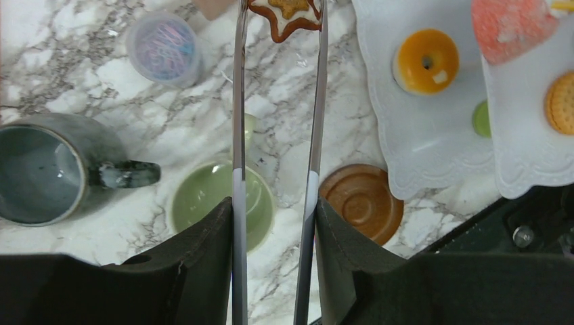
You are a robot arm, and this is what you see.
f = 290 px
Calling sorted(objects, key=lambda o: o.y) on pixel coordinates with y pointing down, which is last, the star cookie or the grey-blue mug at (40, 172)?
The grey-blue mug
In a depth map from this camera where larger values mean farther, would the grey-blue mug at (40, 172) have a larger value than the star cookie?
Yes
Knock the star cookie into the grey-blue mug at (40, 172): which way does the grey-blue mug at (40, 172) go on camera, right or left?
Left
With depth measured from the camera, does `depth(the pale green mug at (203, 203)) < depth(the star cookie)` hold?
No
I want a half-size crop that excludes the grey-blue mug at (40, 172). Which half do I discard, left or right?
Left
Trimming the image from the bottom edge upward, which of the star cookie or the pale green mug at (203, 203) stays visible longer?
The star cookie
